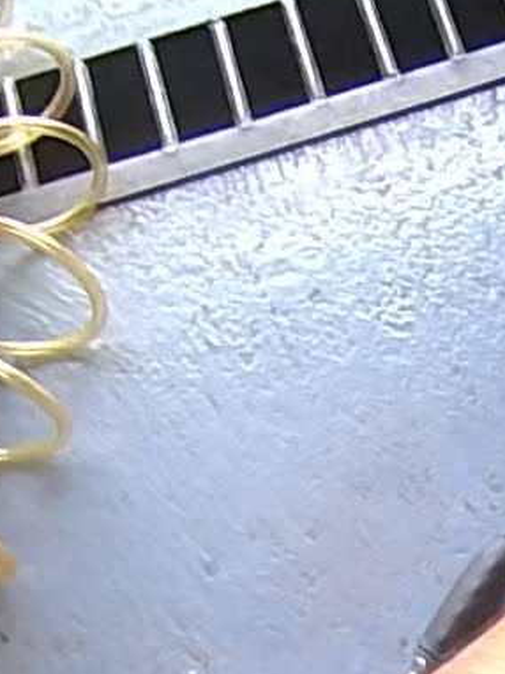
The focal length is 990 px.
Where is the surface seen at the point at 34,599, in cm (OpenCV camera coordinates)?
(-12.6, 15.4, 60.1)

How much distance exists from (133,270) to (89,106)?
11.7cm

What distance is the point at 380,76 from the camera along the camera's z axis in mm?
660

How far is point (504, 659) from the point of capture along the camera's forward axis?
24.2 centimetres

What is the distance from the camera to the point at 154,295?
2.121 feet

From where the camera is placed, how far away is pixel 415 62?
65.9 centimetres

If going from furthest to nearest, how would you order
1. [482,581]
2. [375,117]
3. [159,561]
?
[375,117] > [159,561] > [482,581]

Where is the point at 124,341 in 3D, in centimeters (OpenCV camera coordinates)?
(-7.9, 0.3, 64.0)

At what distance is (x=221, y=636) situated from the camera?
1.899 ft

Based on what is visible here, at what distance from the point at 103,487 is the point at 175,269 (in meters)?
0.146

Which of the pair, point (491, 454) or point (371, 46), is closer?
point (491, 454)

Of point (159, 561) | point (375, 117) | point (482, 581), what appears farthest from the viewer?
point (375, 117)

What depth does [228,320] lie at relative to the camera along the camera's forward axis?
0.634 meters

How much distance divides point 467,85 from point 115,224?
25.1cm

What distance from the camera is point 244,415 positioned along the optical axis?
0.612 metres

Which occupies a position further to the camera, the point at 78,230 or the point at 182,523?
the point at 78,230

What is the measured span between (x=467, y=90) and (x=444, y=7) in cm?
6.3

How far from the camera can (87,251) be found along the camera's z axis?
0.662 metres

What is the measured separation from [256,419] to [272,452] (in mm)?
23

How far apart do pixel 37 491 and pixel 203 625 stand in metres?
0.130

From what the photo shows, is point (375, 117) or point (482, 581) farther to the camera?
point (375, 117)

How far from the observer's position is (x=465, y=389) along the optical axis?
0.597m

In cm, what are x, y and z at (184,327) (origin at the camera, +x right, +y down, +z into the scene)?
(-4.2, -0.6, 63.8)
